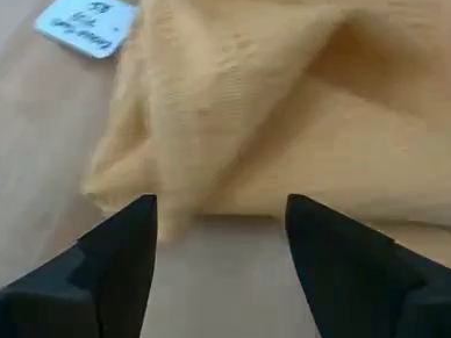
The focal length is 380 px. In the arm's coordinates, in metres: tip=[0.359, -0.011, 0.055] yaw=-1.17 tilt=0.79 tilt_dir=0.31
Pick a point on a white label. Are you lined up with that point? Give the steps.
White label: at (85, 20)
Where the gripper would land if it went straight down: (200, 244)
Offset right in the picture ≈ -0.059 m
Offset up in the picture ≈ 0.107 m
Picture right, in the arm's axes = (cos(yaw), sin(yaw)) = (cos(-1.17), sin(-1.17)) = (0.390, -0.921)
Picture up, in the arm's axes = (-sin(yaw), cos(yaw)) = (0.921, 0.390)
Move = offset right × picture right + offset up × picture up = -0.059 × (0.390, -0.921) + 0.107 × (0.921, 0.390) = (0.076, 0.096) m
Target = tip + move = (0.359, -0.011) + (0.076, 0.096) = (0.435, 0.085) m
Distance to move = √(0.076² + 0.096²) = 0.122 m
Lined up (within 0.02 m)? 0.122 ≥ 0.02, so no
